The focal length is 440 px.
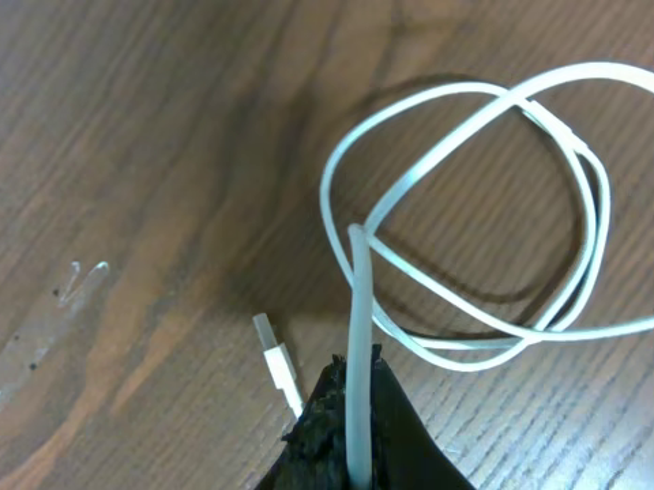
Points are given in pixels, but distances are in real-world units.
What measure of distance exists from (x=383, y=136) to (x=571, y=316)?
94mm

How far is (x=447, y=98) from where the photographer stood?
0.539ft

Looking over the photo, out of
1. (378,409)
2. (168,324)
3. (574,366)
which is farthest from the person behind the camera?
(168,324)

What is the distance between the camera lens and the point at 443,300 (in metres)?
0.16

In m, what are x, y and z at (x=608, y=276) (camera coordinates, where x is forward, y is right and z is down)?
(0.151, 0.099, 0.011)

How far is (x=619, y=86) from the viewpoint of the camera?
0.16m

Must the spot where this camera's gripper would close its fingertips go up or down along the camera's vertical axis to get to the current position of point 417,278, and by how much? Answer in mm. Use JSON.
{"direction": "up", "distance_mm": 22}

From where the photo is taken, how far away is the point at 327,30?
0.567 feet

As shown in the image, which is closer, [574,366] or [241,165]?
[574,366]

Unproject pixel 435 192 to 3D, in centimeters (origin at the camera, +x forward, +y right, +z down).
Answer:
(16.3, 4.0, -1.9)

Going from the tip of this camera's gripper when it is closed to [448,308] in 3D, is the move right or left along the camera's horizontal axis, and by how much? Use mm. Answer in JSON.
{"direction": "right", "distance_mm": 41}

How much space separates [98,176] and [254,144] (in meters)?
0.07

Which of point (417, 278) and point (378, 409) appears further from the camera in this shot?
point (417, 278)

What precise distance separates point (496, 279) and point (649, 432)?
0.07 meters

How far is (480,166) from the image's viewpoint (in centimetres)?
16.1

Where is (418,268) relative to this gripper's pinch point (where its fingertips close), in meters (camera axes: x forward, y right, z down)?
(0.066, 0.030, -0.026)

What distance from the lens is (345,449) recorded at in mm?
65

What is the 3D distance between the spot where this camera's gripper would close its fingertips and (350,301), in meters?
0.07

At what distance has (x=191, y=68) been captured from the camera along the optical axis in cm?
18.0

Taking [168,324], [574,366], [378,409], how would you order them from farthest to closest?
[168,324] > [574,366] > [378,409]

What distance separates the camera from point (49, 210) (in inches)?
7.27

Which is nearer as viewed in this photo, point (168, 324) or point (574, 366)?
point (574, 366)

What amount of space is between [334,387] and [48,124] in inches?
6.86

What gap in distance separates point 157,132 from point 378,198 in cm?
9.3

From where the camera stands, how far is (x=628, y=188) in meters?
0.15

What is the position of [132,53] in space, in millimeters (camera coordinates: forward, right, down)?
(185, -80, -79)

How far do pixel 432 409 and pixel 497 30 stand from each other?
0.14 meters
